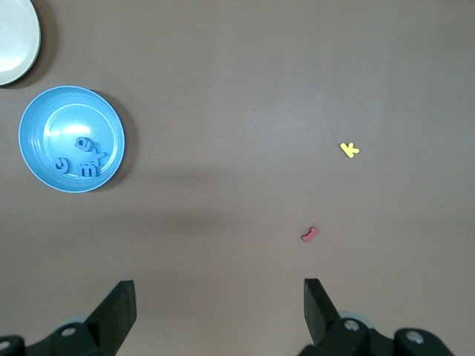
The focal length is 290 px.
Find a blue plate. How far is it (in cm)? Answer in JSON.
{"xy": [71, 139], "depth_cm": 55.2}
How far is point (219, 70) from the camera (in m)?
0.541
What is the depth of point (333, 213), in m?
0.570
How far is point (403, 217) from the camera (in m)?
0.570
